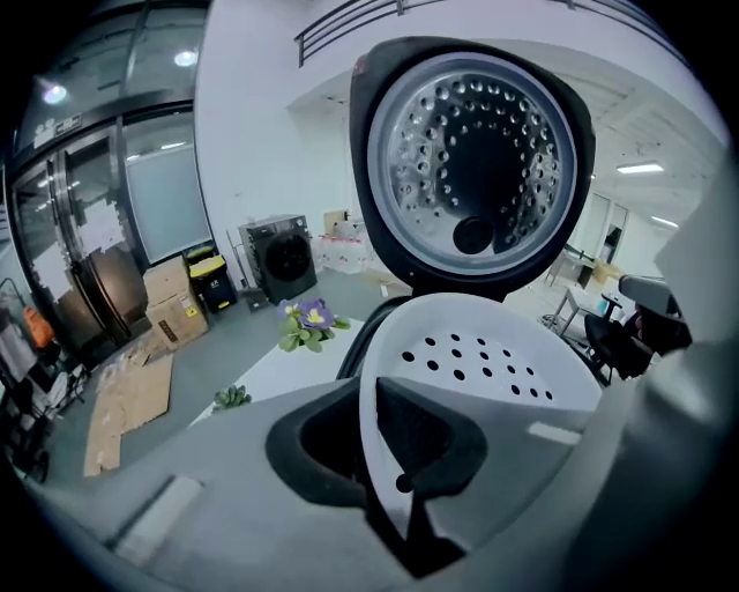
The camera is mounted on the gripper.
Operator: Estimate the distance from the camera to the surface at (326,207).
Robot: 2.67 meters.
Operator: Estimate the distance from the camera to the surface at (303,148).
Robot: 1.95 meters.
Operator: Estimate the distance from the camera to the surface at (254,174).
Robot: 1.65 meters.
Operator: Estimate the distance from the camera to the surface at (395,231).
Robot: 0.18 meters.
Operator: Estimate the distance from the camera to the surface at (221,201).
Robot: 1.49 meters.
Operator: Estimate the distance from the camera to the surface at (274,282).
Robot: 1.63 meters.
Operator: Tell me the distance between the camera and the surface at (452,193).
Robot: 0.15 meters.
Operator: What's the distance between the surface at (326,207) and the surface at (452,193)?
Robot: 2.95 meters.
